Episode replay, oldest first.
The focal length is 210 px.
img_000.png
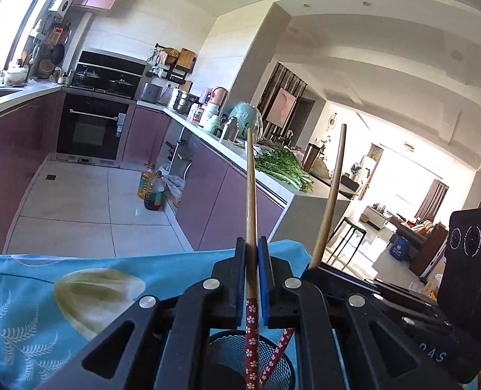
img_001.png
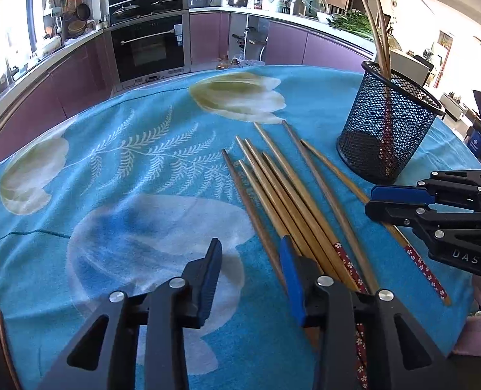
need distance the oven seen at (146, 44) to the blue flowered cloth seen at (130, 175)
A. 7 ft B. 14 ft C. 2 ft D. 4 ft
A. 7 ft
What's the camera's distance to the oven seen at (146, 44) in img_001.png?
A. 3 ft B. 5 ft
B. 5 ft
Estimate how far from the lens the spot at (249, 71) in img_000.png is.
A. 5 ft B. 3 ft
A. 5 ft
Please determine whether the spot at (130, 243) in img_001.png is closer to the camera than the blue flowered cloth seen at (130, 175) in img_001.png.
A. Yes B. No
A. Yes
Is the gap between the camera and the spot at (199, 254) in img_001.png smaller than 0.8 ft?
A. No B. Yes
B. Yes
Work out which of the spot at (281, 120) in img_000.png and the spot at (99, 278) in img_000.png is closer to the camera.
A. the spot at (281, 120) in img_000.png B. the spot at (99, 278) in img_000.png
B. the spot at (99, 278) in img_000.png
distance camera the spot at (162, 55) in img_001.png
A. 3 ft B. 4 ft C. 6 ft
C. 6 ft
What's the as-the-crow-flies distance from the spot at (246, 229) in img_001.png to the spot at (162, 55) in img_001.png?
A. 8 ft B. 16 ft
A. 8 ft
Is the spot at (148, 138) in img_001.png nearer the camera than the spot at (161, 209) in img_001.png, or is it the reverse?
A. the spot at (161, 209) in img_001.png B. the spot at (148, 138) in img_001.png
A. the spot at (161, 209) in img_001.png
